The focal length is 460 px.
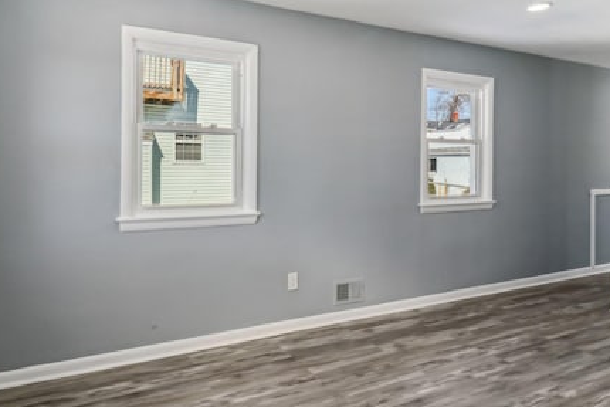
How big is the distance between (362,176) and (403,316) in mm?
1232

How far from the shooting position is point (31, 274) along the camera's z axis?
2604 millimetres

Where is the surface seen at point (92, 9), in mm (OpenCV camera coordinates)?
(-1289, -1180, 2685)

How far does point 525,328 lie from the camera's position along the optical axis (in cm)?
375

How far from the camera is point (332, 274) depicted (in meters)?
3.76

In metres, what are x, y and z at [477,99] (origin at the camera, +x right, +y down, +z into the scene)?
(1.70, -1.03, 4.65)

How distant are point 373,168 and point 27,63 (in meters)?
2.63

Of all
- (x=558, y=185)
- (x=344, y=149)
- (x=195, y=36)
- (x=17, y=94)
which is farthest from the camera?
(x=558, y=185)

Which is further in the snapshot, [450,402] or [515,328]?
[515,328]

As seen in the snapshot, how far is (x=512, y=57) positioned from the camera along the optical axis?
15.7 ft

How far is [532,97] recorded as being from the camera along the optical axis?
494cm

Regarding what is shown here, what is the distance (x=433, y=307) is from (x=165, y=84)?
2.98 metres

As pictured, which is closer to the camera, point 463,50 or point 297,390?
point 297,390

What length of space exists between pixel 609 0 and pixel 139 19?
3242mm

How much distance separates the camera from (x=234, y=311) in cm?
332

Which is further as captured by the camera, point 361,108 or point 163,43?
point 361,108

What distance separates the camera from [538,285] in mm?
5028

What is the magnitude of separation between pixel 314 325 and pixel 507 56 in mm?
3305

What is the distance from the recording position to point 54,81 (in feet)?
8.52

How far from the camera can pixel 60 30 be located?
8.53ft

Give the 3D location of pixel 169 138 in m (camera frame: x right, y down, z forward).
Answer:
(-0.92, -0.44, 3.05)

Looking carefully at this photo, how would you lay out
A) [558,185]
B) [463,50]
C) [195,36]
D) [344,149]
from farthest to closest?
[558,185], [463,50], [344,149], [195,36]

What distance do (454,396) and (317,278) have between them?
1362 millimetres
